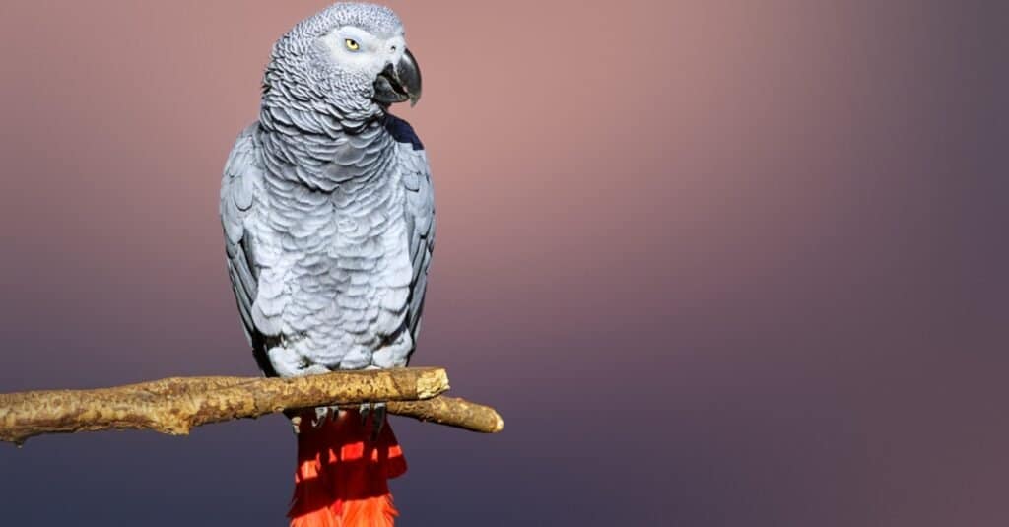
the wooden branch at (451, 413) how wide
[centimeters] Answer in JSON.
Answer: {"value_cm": 1.7}
